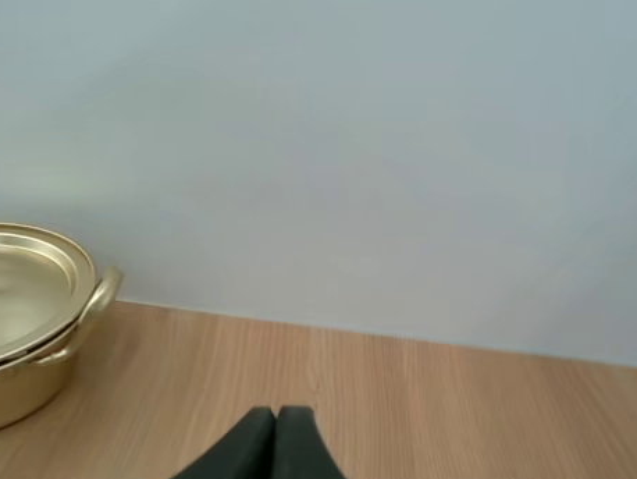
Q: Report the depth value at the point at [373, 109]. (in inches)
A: About 15.5 in.
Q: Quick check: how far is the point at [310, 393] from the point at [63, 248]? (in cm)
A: About 21.8 cm.
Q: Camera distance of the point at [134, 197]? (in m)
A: About 0.438 m.
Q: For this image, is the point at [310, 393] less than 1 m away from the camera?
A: Yes.
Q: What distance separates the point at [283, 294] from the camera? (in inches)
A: About 18.9 in.
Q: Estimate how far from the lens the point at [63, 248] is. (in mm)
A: About 412 mm.
